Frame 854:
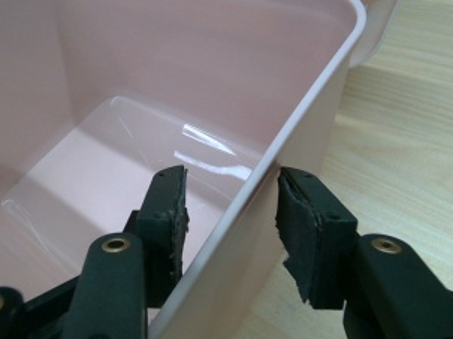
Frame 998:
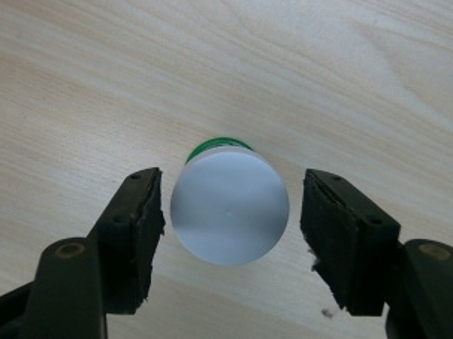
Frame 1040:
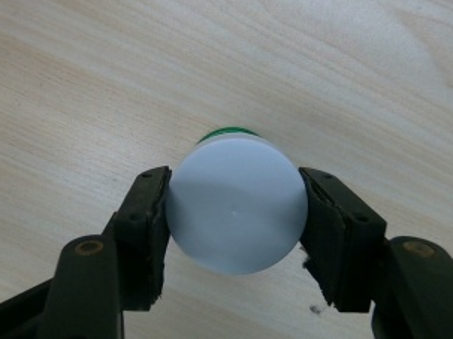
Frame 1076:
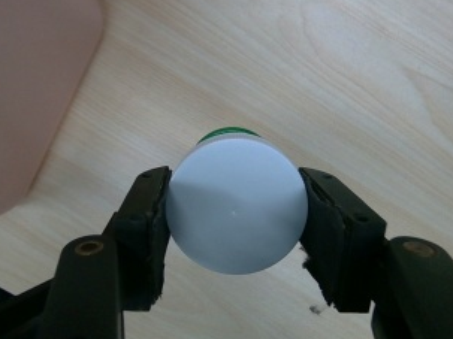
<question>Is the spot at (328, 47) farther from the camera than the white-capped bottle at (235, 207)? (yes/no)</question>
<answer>yes</answer>
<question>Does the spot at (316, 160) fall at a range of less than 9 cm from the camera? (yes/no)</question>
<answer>no</answer>
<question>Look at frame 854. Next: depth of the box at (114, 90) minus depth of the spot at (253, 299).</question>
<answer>About 10.8 cm further away.</answer>
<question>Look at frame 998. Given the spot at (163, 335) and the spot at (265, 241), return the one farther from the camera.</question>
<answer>I'd go with the spot at (163, 335).</answer>
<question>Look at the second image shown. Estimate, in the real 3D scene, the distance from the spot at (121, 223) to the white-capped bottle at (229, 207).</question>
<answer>They're about 3.0 cm apart.</answer>
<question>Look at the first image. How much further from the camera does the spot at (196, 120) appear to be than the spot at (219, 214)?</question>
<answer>The spot at (196, 120) is 4.3 cm farther back.</answer>
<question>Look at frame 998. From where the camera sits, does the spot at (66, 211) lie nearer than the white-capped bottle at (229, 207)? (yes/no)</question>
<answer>no</answer>
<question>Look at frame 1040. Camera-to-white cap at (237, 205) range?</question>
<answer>8.8 cm.</answer>
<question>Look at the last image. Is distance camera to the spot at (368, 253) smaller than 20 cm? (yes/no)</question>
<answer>yes</answer>
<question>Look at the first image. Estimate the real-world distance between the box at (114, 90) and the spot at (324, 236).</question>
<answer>Close to 26.8 cm.</answer>
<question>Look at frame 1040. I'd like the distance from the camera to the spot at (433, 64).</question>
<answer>Looks like 13.7 cm.</answer>
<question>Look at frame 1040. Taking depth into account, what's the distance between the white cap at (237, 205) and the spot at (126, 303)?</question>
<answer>Roughly 3.7 cm in a straight line.</answer>
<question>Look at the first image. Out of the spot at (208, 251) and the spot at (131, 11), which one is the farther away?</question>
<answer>The spot at (131, 11) is more distant.</answer>
